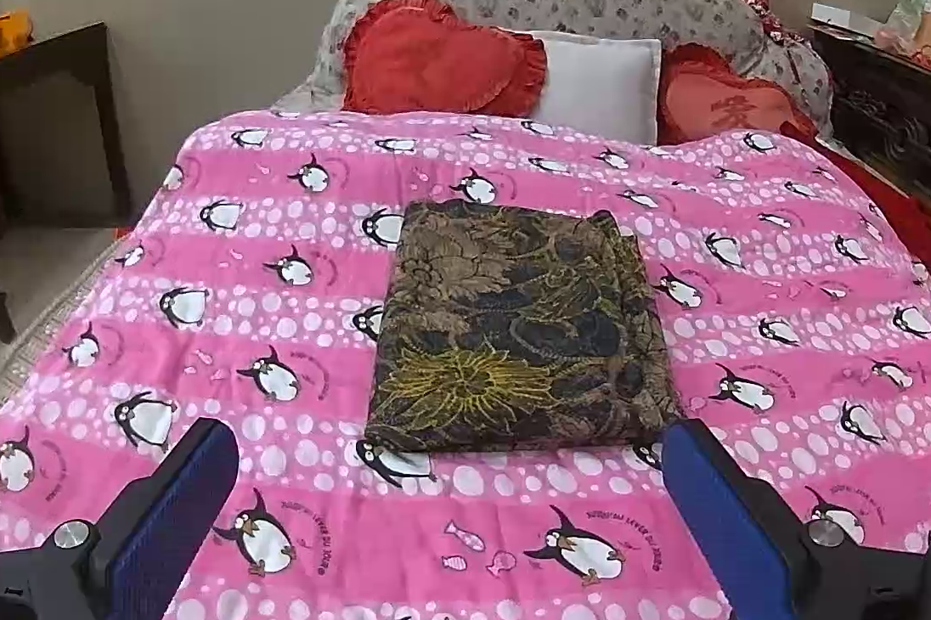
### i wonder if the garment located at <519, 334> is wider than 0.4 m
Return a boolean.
false

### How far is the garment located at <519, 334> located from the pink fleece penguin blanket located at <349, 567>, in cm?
20

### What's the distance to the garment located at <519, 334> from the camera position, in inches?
15

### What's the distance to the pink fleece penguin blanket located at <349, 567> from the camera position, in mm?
258

